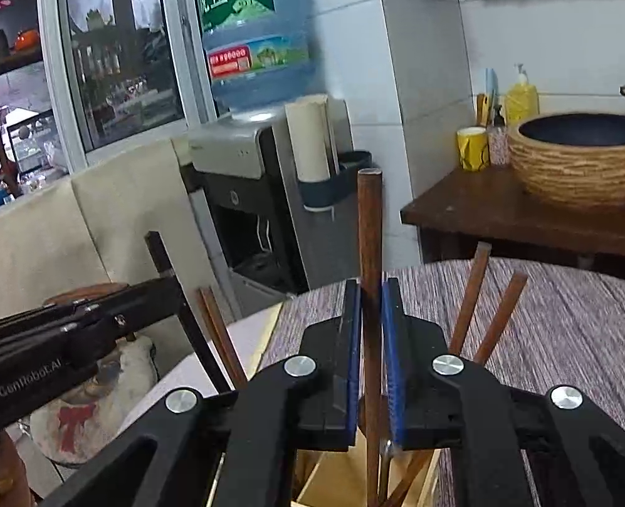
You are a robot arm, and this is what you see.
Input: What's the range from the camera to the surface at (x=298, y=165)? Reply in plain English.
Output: About 79.3 centimetres.
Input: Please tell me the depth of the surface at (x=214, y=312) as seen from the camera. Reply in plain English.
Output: Its depth is about 24.8 centimetres.
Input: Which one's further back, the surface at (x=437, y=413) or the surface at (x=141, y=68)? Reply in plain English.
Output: The surface at (x=141, y=68).
